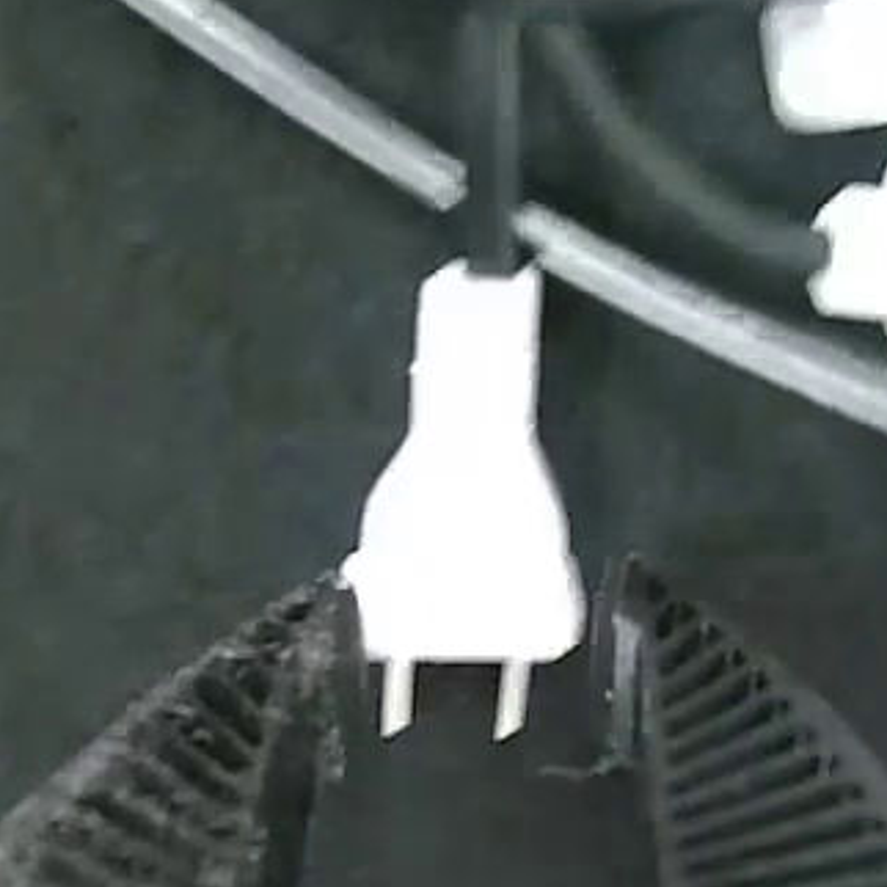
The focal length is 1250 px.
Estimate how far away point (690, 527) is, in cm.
14.3
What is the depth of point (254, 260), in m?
0.13
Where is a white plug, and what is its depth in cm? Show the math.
Position in the image: (458, 571)
Edge pixels: (366, 514), (554, 490)
Apparent size = √((554 - 366)² + (514 - 490)²) = 190 px
Actual size ≈ 1.9 cm
Distance from the camera = focal length · actual size / apparent size = 1250 · 1.9 / 190 = 12.5 cm
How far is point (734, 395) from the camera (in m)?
0.14
